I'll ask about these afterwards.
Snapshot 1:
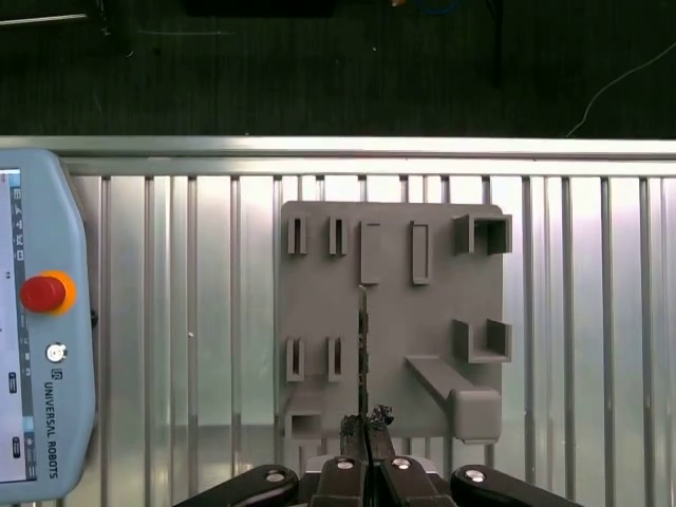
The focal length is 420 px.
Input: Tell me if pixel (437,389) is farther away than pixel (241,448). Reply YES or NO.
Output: NO
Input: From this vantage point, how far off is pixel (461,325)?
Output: approx. 0.368 meters
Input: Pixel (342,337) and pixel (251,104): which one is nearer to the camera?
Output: pixel (342,337)
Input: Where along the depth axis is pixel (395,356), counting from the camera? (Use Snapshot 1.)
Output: approx. 0.385 meters
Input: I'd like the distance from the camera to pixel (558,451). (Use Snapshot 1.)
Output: approx. 0.396 meters
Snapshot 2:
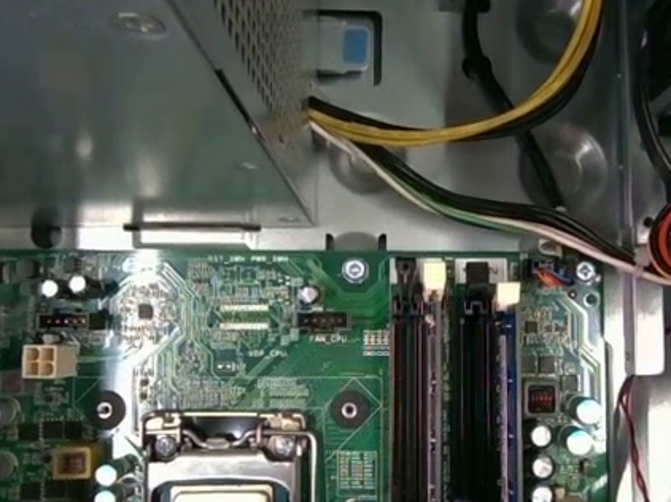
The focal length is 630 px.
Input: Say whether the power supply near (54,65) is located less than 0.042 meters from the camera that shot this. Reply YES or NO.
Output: NO
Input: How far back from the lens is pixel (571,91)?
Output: approx. 0.156 meters
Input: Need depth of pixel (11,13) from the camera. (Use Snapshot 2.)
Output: approx. 0.074 meters
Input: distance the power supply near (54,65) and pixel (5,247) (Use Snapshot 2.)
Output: approx. 0.145 meters
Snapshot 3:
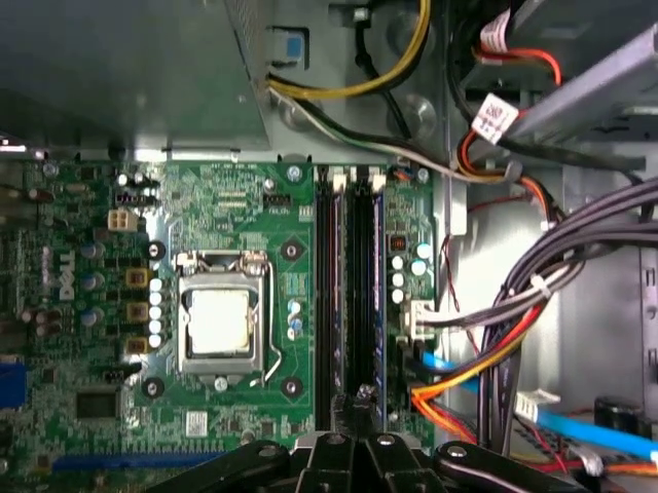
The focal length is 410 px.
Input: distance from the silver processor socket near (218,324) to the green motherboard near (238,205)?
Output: approx. 0.065 meters
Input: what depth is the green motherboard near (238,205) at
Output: approx. 0.226 meters
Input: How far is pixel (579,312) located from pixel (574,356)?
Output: approx. 0.028 meters
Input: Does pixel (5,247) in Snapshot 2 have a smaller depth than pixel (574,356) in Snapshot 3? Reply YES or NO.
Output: YES
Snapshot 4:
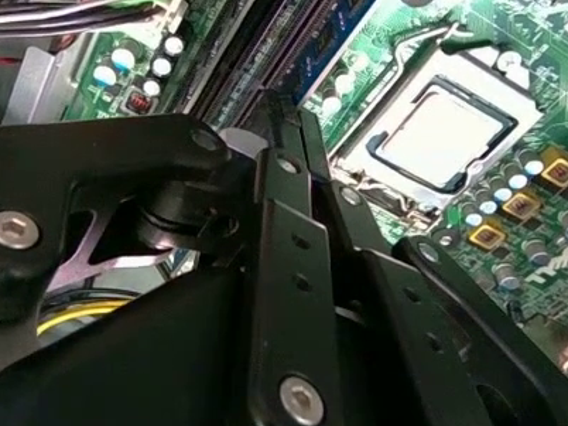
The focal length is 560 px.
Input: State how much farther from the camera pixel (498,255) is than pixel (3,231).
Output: approx. 0.168 meters
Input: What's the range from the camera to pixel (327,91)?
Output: approx. 0.192 meters
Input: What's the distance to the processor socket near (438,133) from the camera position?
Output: approx. 0.196 meters
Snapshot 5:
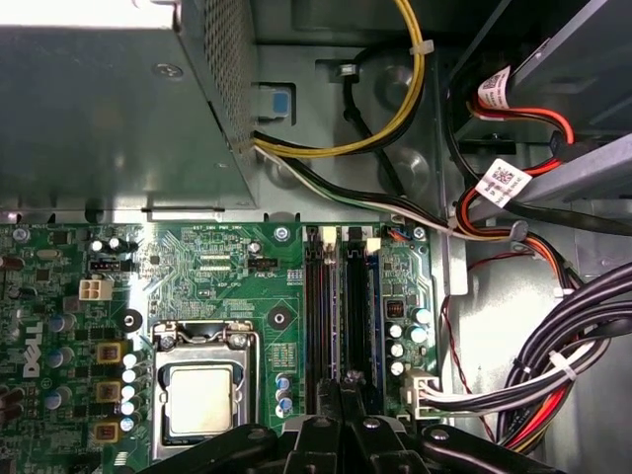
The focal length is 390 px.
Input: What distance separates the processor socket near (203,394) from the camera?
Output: approx. 0.188 meters
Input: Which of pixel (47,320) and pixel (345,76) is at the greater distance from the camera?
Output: pixel (345,76)
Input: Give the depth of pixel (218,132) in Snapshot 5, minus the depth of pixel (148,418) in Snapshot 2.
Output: -0.083 meters
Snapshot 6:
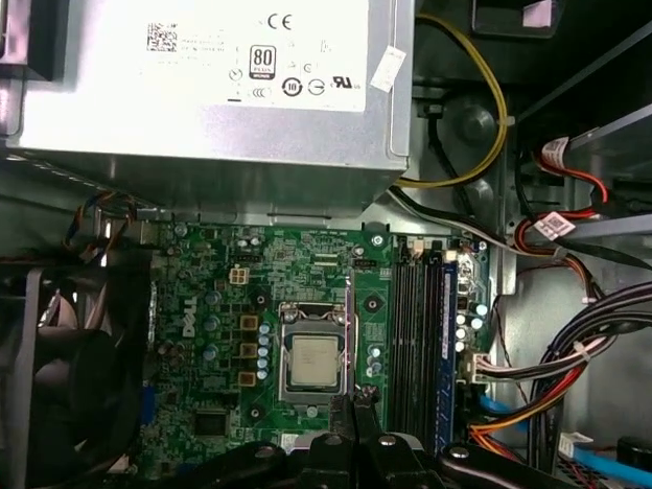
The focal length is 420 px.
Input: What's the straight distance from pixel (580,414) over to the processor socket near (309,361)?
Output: approx. 0.207 meters
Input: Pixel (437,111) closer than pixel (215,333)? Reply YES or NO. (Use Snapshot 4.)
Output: NO
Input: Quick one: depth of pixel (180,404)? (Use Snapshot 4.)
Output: approx. 0.068 meters
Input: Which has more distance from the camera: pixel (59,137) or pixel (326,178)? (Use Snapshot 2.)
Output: pixel (326,178)
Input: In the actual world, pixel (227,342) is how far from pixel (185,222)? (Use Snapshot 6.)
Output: approx. 0.086 meters
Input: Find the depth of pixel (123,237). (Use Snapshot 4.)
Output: approx. 0.115 meters
